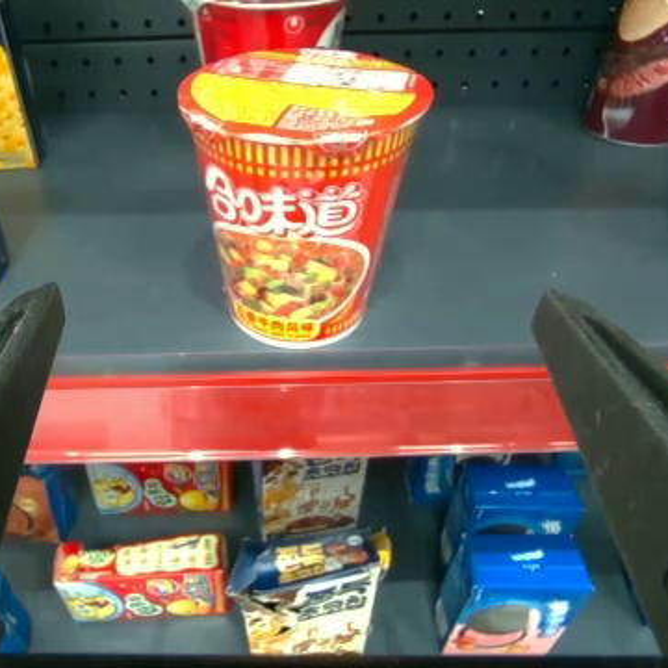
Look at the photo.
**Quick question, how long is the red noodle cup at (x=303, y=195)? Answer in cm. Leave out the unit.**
10.9

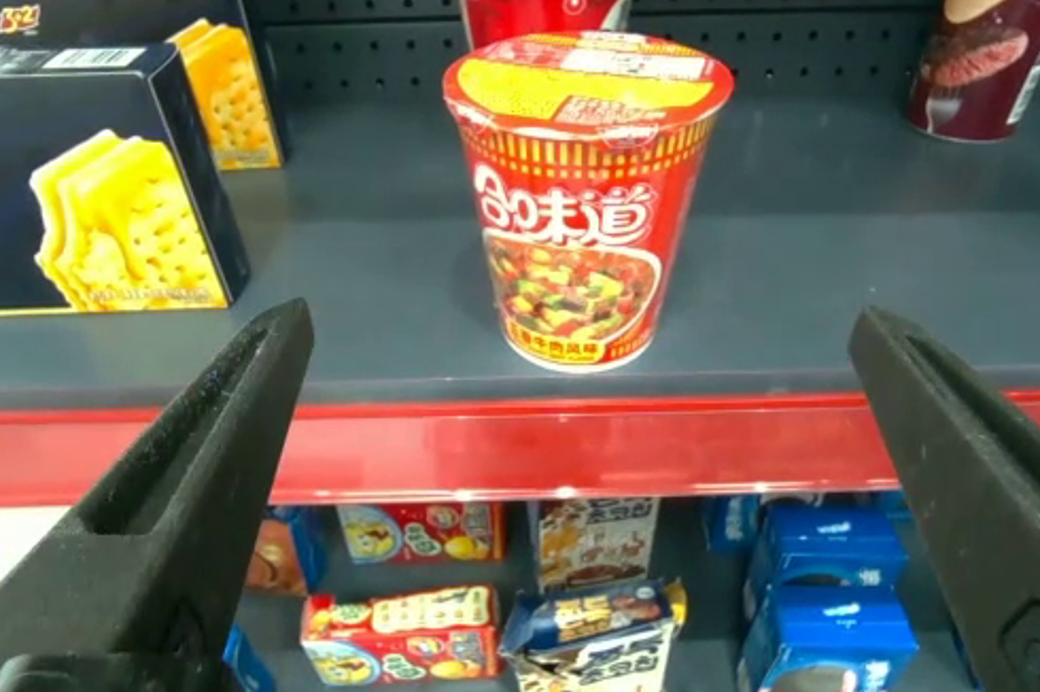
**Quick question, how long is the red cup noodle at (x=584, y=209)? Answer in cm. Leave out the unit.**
11.2

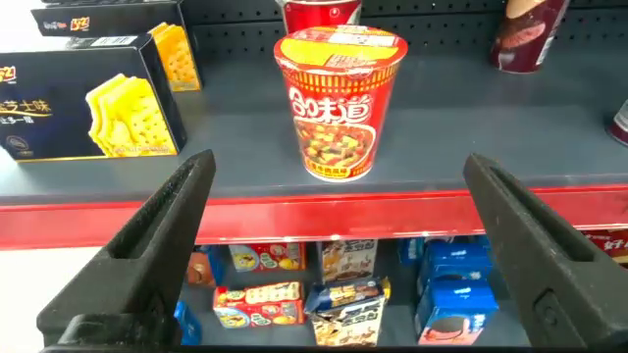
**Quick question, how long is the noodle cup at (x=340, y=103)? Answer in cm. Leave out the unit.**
11.1

